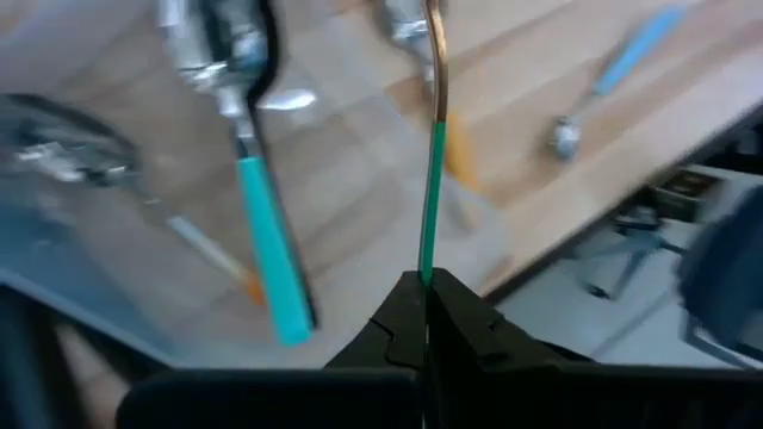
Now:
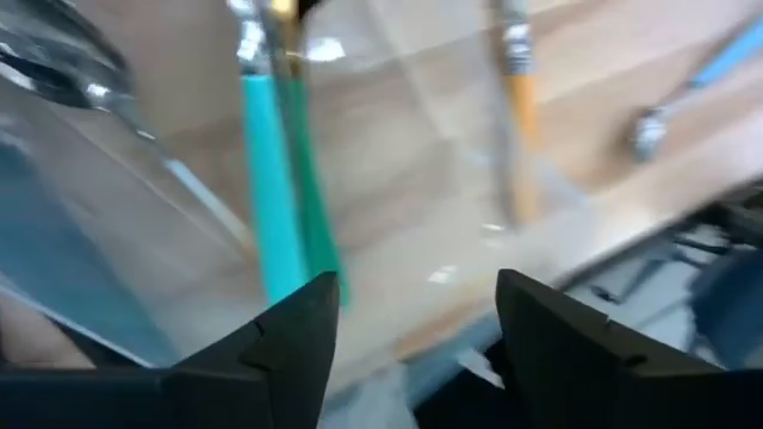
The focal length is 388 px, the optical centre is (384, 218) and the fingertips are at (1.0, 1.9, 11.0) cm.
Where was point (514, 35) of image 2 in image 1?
[432, 77]
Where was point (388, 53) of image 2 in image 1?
[328, 108]
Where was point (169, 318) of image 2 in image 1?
[186, 346]
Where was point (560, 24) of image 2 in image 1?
[480, 58]
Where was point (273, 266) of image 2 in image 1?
[277, 299]
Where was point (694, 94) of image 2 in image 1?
[598, 100]
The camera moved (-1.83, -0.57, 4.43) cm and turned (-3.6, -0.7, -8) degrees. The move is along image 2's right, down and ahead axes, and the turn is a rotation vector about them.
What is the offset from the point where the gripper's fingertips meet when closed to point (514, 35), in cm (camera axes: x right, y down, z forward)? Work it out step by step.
Match in image 1: (432, 77)
Lens distortion: small
Without the rotation = (432, 77) rotated by (3.6, 0.7, 8) degrees = (459, 57)
Parallax in x = 459 - 514 = -55 px
Pixels from centre = 459 - 384 = 75 px
Depth = (focal length × move right - pixels from centre × move ahead) / parallax = (388 × (-1.83) - 75 × 4.43) / (-55) = (-710.04 - 332.25) / (-55) = -1042.29 / (-55) = 19.0 cm
Right of the camera = (x - centre x) × depth / focal length = (514 - 384) × 19.0 / 388 = 6.4 cm
Down from the camera = (y - centre y) × depth / focal length = (35 - 218) × 19.0 / 388 = -9.0 cm
Offset = (right, down, depth) - fingertips = (6.4, -9.0, 19.0) - (1.0, 1.9, 11.0) = (5.4, -10.9, 8.0) cm
Would closing now pinch that exact spot? no
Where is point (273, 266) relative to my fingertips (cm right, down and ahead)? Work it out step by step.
Match in image 1: (277, 299)
Lens distortion: small
Without the rotation = (277, 299) rotated by (3.6, 0.7, 8) degrees = (275, 259)
Parallax in y = 259 - 266 = -7 px, too small to triangulate
Depth ≈ 16.9 cm
Right of the camera = (x - centre x) × depth / focal length = (273 - 384) × 16.9 / 388 = -4.8 cm
Down from the camera = (y - centre y) × depth / focal length = (266 - 218) × 16.9 / 388 = 2.1 cm
Offset = (right, down, depth) - fingertips = (-4.8, 2.1, 16.9) - (1.0, 1.9, 11.0) = (-5.8, 0.2, 5.9) cm
Would closing now pinch that exact spot? no
